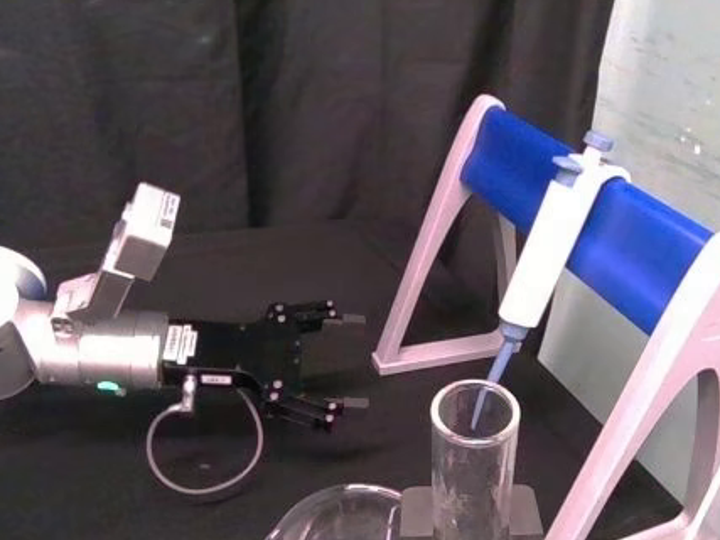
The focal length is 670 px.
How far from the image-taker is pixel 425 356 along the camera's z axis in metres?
0.672

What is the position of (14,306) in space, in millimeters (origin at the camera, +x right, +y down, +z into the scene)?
(-223, 24, 448)

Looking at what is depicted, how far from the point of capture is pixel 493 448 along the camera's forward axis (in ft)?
0.409

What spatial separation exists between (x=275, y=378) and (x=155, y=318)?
0.312 feet

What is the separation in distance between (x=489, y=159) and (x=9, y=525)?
1.484 ft

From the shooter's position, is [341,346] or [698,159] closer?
[341,346]

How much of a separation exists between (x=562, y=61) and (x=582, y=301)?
1.242 ft

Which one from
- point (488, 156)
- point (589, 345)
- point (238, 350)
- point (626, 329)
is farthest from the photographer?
point (589, 345)

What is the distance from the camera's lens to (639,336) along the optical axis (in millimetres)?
930

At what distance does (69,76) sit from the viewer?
2.497 ft

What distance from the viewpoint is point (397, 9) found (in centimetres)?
83.7

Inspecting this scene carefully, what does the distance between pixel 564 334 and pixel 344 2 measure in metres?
0.632

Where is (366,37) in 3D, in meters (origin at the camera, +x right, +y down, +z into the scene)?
(0.010, -0.290, 0.848)

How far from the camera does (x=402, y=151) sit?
93.5 cm

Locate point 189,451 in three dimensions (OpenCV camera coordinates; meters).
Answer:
(-0.139, 0.150, 0.552)

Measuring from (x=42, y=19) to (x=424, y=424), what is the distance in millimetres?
570

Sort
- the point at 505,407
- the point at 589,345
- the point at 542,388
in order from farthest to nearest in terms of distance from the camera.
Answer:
the point at 589,345, the point at 542,388, the point at 505,407

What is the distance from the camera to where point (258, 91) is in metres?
0.847

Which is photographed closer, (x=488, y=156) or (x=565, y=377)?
(x=488, y=156)

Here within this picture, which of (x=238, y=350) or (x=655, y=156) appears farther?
(x=655, y=156)

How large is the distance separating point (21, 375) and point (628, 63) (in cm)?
80.7

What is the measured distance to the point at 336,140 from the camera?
0.909m

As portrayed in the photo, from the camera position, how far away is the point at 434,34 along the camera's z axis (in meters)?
0.861
